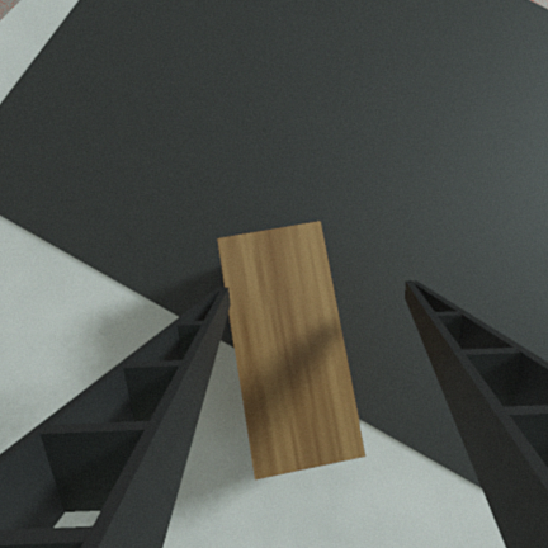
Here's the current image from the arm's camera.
The lateral move that lines the hand up with the block is 10 millimetres left.
In the gripper's forward direction, the gap from the tips to the point at (420, 38) measures 137 millimetres.
In the end effector's own frame, reaching the point at (486, 188) takes a move of 93 millimetres right, 18 millimetres up and 92 millimetres forward.
